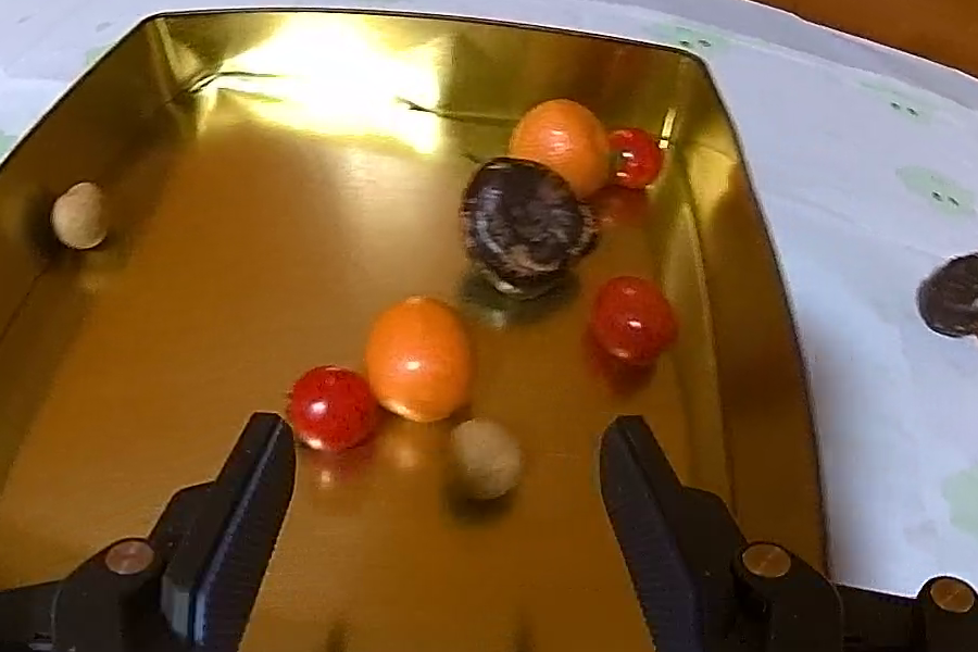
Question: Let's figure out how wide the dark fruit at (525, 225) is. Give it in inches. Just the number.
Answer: 1.8

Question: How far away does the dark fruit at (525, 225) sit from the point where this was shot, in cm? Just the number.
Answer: 23.1

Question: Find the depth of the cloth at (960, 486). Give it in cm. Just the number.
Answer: 19.4

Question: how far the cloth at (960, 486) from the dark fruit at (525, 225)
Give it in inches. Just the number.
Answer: 8.2

